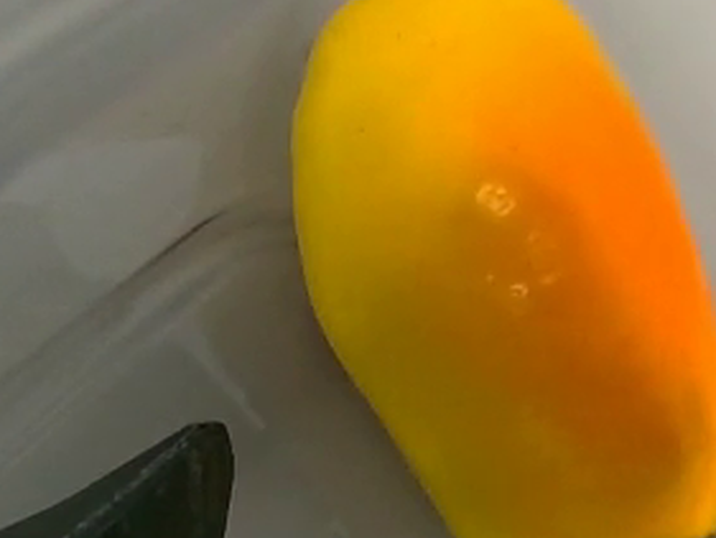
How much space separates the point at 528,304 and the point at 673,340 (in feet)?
0.082

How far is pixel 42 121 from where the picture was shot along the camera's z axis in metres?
0.165

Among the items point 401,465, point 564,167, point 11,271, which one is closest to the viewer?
point 564,167

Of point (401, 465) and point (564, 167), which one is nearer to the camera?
point (564, 167)

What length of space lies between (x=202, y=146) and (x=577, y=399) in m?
0.078

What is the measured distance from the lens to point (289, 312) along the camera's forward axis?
0.181 meters

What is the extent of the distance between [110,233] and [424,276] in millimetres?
57

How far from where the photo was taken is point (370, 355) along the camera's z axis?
0.151 meters

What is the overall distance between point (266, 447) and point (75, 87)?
0.067 m

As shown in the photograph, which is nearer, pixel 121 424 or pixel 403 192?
pixel 403 192

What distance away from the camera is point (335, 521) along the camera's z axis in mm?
181

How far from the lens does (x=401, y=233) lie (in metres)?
0.140

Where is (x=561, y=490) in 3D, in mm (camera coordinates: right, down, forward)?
(31, 34, 147)

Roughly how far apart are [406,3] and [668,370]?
67mm

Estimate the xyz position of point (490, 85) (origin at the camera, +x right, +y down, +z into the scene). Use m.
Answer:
(0.019, -0.026, 0.140)

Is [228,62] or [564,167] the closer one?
[564,167]

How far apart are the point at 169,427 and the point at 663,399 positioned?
81mm

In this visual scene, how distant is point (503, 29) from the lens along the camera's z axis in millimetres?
144

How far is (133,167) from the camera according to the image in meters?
0.171

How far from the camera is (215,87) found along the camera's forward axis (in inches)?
6.99

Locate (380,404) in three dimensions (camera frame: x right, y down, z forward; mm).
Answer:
(4, 21, 157)

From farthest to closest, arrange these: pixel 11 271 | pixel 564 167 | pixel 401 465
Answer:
pixel 401 465 → pixel 11 271 → pixel 564 167

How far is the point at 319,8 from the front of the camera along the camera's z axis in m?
0.187
